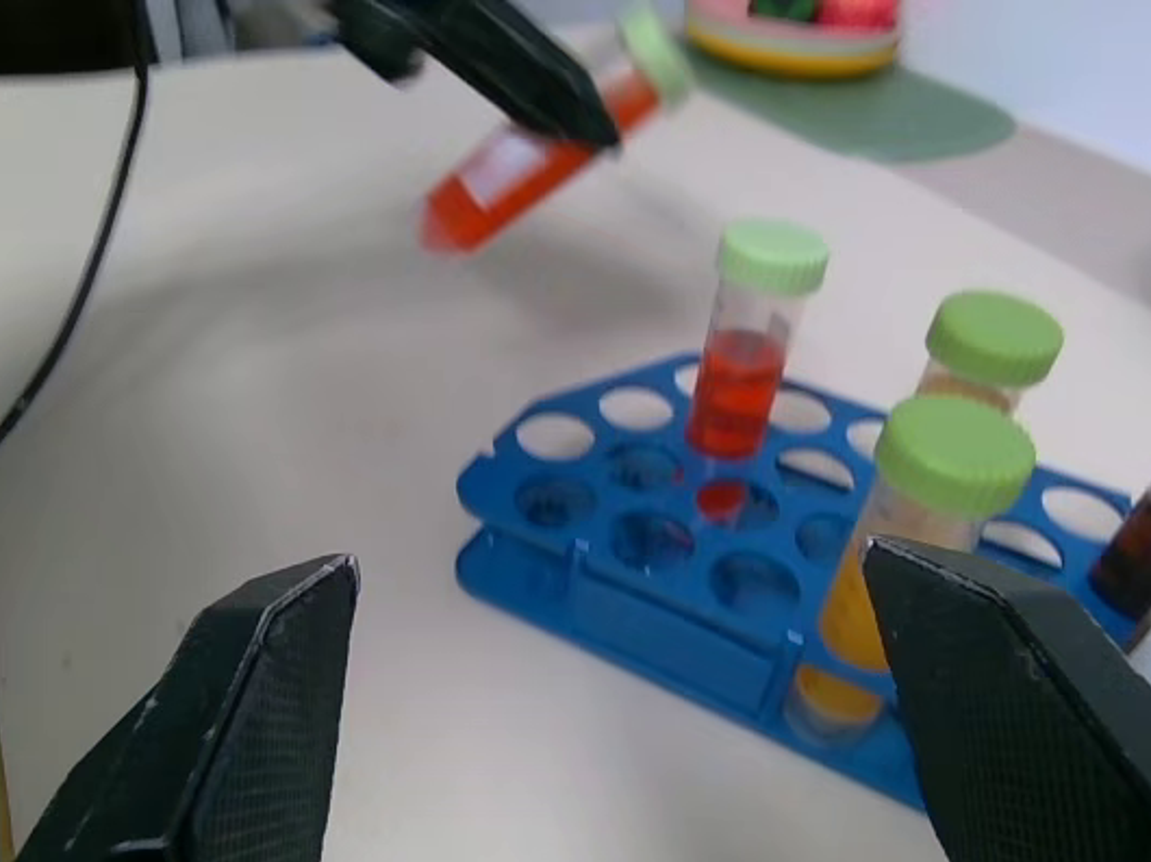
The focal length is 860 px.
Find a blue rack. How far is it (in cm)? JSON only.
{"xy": [596, 543], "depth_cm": 26.3}
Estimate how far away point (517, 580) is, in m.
0.30
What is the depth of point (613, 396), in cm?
35.0
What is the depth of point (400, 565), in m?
0.31
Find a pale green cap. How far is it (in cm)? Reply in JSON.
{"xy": [952, 454], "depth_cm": 19.0}
